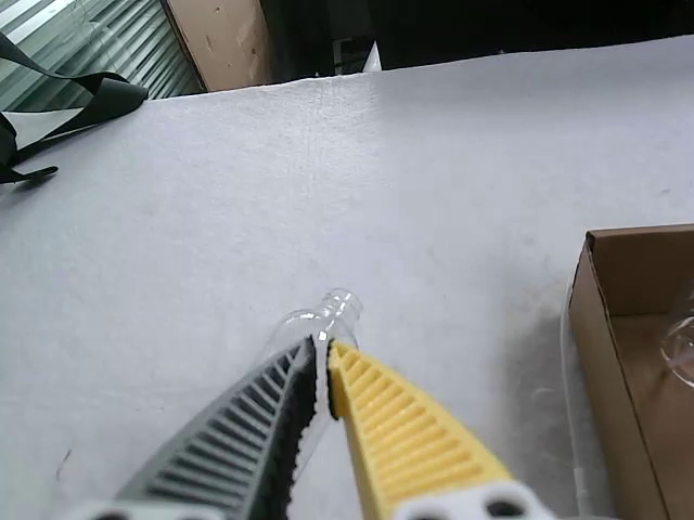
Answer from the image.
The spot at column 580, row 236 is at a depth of 27.2 centimeters.
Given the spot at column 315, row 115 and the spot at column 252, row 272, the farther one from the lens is the spot at column 315, row 115.
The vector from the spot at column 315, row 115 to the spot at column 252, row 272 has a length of 17.9 centimeters.
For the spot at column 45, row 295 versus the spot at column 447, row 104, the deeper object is the spot at column 447, row 104.
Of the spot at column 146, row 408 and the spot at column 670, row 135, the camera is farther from the spot at column 670, row 135.
